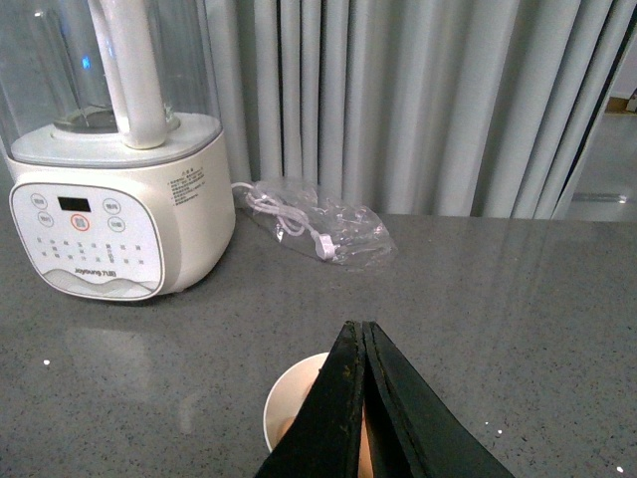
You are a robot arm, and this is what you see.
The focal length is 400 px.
Quick one: depth of the white bowl at pixel <287, 399>?
(1) 44.4 inches
(2) 11.8 inches
(3) 28.5 inches
(4) 18.3 inches
Answer: 2
Tell me the distance from the viewpoint to point <339, 23>.
(1) 10.6 inches
(2) 3.0 inches
(3) 19.9 inches
(4) 5.6 inches
Answer: 3
Can you tell how far point <548, 146> is from the camera?
(1) 217.1 inches
(2) 49.1 inches
(3) 103.3 inches
(4) 23.4 inches
Answer: 4
distance from camera to point <157, 406>?
(1) 6.0 inches
(2) 28.7 inches
(3) 13.1 inches
(4) 62.7 inches
Answer: 3
How far from the camera would you say point <505, 65> is?
(1) 108.5 inches
(2) 63.2 inches
(3) 21.4 inches
(4) 36.8 inches
Answer: 3
In three-dimensional space, how far apart are point <396, 134> and point <548, 146>?
(1) 17.8 inches
(2) 4.6 inches
(3) 2.3 inches
(4) 9.0 inches
Answer: 4
How far is point <157, 406> away from the white bowl at pixel <287, 399>?
(1) 4.7 inches
(2) 3.0 inches
Answer: 1
How far away from the viewer does point <380, 393> sit?
(1) 2.8 inches
(2) 1.6 inches
Answer: 1
